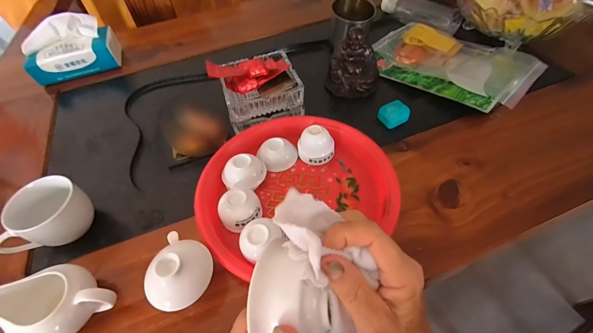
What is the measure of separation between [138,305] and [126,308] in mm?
13

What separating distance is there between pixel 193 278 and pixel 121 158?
277mm

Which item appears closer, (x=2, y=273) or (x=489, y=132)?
(x=2, y=273)

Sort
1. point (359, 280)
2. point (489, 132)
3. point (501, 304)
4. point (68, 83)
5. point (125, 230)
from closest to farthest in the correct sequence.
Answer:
point (359, 280) → point (125, 230) → point (489, 132) → point (68, 83) → point (501, 304)

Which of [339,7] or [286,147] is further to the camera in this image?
[339,7]

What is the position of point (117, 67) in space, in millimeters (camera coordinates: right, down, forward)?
(-375, -208, 613)

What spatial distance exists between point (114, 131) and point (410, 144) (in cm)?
50.0

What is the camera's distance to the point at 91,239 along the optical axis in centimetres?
39.0

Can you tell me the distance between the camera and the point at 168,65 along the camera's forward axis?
25.34 inches

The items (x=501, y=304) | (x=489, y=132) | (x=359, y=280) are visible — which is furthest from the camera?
(x=501, y=304)

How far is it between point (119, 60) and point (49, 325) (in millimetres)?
534

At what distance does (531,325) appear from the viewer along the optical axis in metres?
0.898

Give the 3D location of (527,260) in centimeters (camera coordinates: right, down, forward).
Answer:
(76.5, 31.0, 96.9)

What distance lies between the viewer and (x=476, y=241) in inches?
14.15

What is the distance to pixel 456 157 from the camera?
1.404ft

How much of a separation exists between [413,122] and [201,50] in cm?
48.3

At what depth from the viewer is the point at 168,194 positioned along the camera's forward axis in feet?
1.400

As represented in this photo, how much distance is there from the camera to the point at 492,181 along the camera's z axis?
0.393 metres

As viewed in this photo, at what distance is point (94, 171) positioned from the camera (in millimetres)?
458

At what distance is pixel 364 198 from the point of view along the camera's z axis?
0.388m

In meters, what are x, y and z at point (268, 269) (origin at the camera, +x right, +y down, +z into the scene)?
(-0.019, 0.070, 0.199)

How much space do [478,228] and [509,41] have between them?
382mm

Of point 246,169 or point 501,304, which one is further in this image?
point 501,304
